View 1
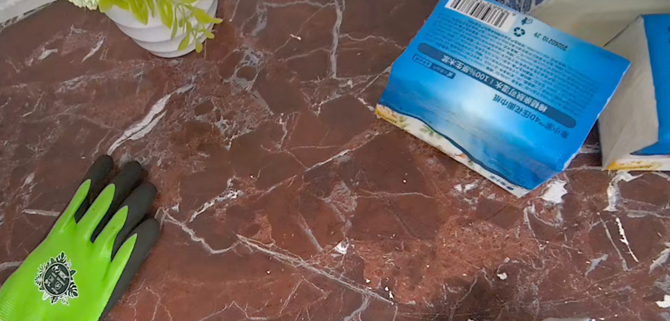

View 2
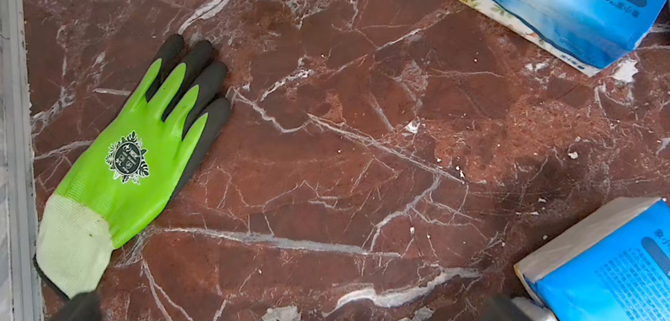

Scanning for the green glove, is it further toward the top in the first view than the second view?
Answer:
no
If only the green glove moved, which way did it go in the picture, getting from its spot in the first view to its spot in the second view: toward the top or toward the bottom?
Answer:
toward the top
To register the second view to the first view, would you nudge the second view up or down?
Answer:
down
